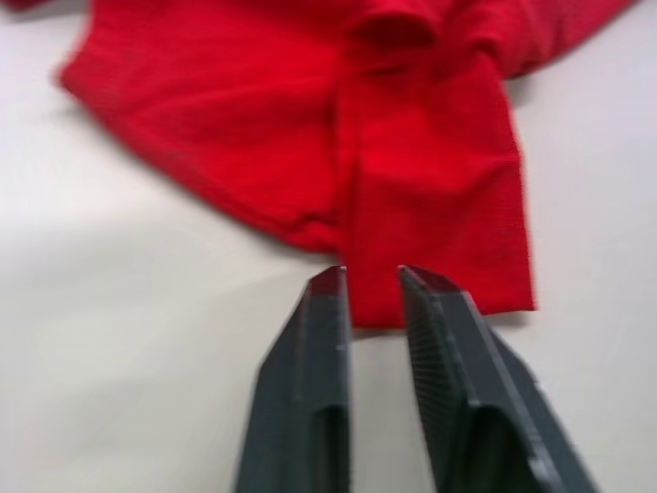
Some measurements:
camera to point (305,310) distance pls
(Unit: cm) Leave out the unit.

7.5

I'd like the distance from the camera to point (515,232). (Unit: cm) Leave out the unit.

11.6

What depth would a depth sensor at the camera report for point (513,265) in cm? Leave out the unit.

11.2

